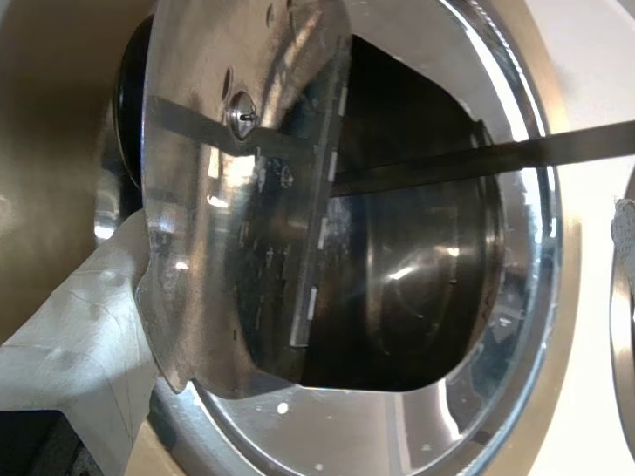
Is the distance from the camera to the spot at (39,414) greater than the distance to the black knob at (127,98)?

No

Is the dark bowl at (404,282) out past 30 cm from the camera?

No

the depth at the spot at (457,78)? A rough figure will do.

27 cm

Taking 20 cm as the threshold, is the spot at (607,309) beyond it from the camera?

Yes

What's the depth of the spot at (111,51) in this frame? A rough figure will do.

16 cm

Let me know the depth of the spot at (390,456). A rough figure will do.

23 cm

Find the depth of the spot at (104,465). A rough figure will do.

9 cm

